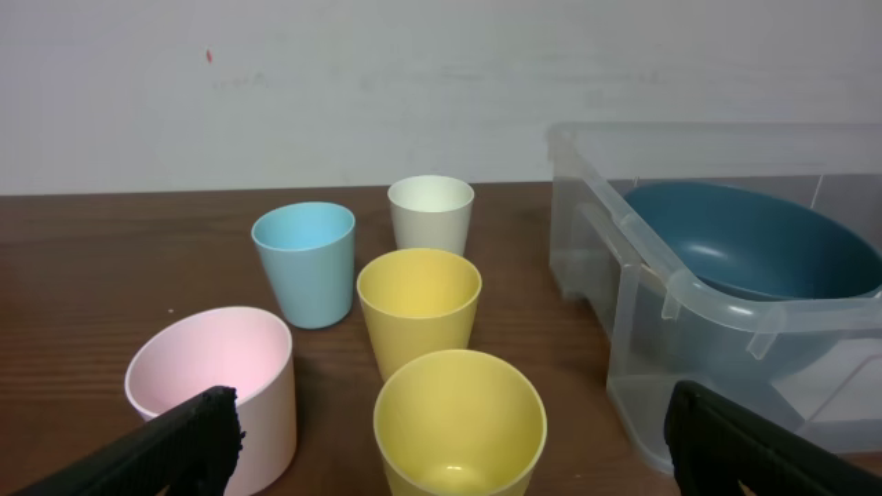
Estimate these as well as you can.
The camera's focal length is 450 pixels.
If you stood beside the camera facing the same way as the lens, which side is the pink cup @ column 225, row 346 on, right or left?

Left.

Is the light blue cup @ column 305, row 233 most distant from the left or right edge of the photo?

Right.

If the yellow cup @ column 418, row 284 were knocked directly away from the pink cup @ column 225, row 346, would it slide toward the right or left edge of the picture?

Right.

